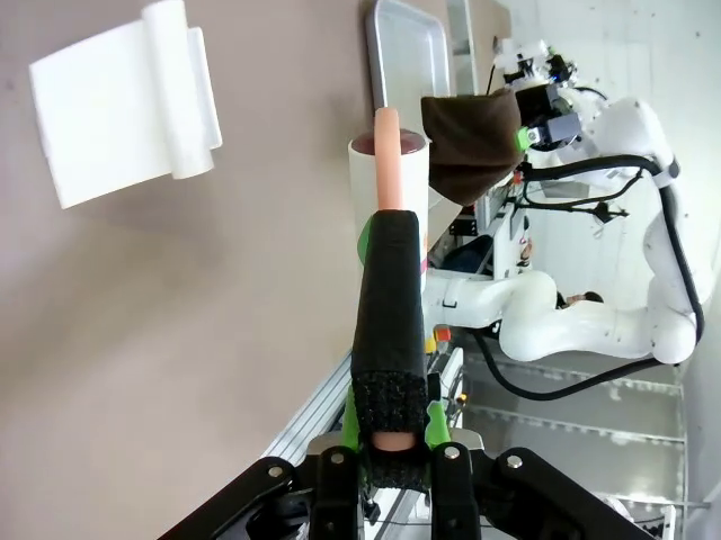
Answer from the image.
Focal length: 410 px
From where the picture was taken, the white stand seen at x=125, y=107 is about 204 millimetres away.
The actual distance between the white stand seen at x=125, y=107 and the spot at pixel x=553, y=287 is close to 916 millimetres.
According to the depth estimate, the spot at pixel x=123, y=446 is 274 millimetres from the camera.
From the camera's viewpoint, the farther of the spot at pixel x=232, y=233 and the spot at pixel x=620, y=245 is the spot at pixel x=620, y=245.
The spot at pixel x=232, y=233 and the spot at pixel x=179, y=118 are 168 millimetres apart.
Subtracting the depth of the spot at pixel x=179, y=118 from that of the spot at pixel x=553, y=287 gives 684 millimetres.
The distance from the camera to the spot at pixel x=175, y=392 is 321 millimetres.
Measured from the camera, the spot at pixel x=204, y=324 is 347 millimetres away.
